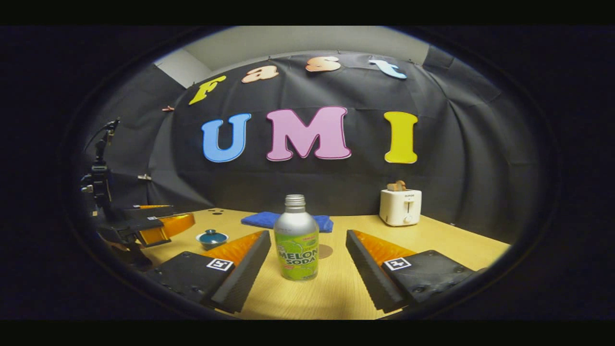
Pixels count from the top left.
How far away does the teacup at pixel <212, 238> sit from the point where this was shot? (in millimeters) 280 millimeters
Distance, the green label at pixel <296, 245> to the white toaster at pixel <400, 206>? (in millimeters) 440 millimeters
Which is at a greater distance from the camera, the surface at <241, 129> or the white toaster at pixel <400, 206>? the surface at <241, 129>
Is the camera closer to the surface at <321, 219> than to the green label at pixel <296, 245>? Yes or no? no
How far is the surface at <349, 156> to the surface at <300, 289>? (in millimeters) 574 millimeters
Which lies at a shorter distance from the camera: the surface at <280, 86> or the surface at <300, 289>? the surface at <300, 289>
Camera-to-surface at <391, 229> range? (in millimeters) 436 millimeters
